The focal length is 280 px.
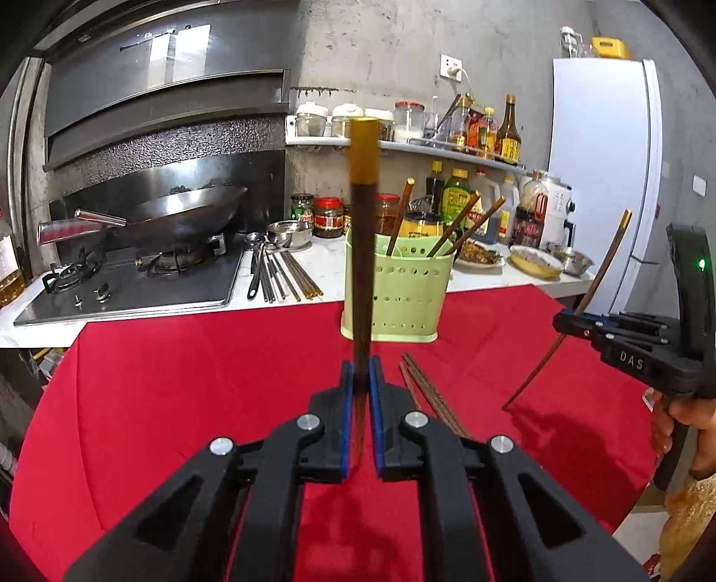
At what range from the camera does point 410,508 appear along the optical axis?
182mm

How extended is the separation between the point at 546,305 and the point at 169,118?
1.052 m

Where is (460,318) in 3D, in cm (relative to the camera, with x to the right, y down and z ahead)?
(17.5, 2.8, 44.6)

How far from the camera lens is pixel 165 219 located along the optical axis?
0.385 metres

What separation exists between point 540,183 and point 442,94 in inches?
17.45

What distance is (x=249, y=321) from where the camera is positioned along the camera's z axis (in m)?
0.400

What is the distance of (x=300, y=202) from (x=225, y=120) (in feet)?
1.129

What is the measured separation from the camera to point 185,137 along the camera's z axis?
0.573 meters

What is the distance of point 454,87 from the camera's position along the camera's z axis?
0.683m

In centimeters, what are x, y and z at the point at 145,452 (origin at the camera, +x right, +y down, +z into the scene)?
(-21.5, 15.3, 18.5)

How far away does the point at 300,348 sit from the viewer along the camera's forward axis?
358mm

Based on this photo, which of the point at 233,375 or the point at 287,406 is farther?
the point at 233,375

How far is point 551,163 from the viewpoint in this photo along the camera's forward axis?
87.0cm

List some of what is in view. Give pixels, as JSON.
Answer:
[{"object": "chopstick", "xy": [364, 250]}]

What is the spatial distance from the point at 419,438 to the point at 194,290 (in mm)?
509

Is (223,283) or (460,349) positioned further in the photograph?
(223,283)

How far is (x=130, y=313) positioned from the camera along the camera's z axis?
0.381m

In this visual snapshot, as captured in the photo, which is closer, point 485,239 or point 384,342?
point 384,342
